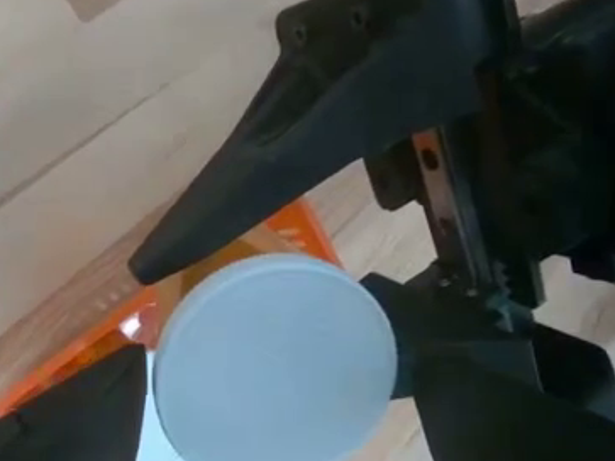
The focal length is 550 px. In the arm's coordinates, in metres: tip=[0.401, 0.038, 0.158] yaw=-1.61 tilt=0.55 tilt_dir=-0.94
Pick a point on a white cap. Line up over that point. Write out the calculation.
White cap: at (278, 344)
Going straight down, the gripper lands at: (282, 363)
Error right in the image ≈ -0.006 m
Error up in the image ≈ 0.006 m
Image right, in the arm's axes = (cos(yaw), sin(yaw)) = (cos(-1.61), sin(-1.61)) = (-0.039, -0.999)
Image up, in the arm's axes = (-sin(yaw), cos(yaw)) = (0.999, -0.039)
Move = error right * image right + error up * image up = -0.006 * (-0.039, -0.999) + 0.006 * (0.999, -0.039) = (0.006, 0.006) m
Goal = tip + move = (0.401, 0.038) + (0.006, 0.006) = (0.407, 0.044) m
Length of the move = sqrt(0.006^2 + 0.006^2) = 0.008 m
Lined up before the move (within 0.02 m)? 0.008 < 0.02, so yes
